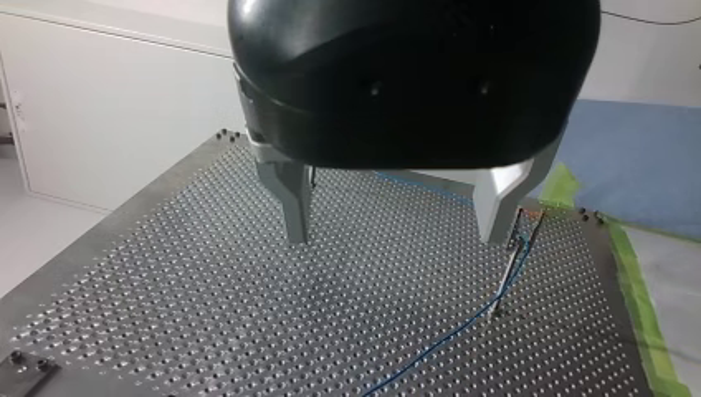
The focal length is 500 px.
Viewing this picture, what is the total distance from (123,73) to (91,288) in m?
1.22

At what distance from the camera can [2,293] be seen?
5.148ft

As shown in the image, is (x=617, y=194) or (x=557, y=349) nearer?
(x=557, y=349)

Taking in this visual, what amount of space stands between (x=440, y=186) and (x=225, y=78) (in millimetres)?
862

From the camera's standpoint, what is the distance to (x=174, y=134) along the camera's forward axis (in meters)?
1.71

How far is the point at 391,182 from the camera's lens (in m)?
1.00

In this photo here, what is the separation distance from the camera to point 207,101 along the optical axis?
1.61 metres

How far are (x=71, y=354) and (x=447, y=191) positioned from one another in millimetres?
707

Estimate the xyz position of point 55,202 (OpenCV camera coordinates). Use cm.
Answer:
(-119.0, -4.6, 199.6)

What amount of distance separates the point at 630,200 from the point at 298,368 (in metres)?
0.91

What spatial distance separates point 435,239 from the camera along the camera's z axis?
0.85 meters

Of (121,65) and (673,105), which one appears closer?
(673,105)

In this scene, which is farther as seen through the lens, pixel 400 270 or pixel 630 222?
pixel 630 222

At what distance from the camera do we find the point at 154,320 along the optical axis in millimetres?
600

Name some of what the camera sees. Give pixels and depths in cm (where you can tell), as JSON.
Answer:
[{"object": "blue cable", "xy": [445, 338]}, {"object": "thin post", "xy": [513, 265]}, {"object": "perforated counter", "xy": [207, 315], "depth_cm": 62.0}]

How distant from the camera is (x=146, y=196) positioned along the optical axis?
83.1 cm

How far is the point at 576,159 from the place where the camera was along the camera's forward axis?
123.2 cm

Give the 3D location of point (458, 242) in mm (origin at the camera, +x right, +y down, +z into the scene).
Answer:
(173, 48, 850)
